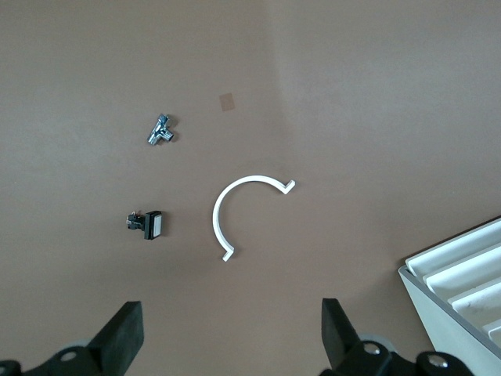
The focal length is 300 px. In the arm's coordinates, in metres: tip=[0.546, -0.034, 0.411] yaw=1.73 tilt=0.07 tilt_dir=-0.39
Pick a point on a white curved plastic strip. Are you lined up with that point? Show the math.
White curved plastic strip: pixel (256, 178)
Spot straight below the gripper: (255, 192)
Error right in the picture ~ 0.002 m
Error up in the picture ~ 0.027 m
Picture right, in the arm's axes = (cos(yaw), sin(yaw)) = (cos(1.73), sin(1.73)) = (-0.159, 0.987)
Picture up, in the arm's axes = (-sin(yaw), cos(yaw)) = (-0.987, -0.159)
Move = error right * picture right + error up * picture up = 0.002 * (-0.159, 0.987) + 0.027 * (-0.987, -0.159) = (-0.027, -0.002) m
New position = tip + move = (0.546, -0.034) + (-0.027, -0.002) = (0.519, -0.036) m
Distance to move = sqrt((-0.027)**2 + (-0.002)**2) = 0.027 m
Lined up (within 0.02 m)? 0.027 >= 0.02, so no
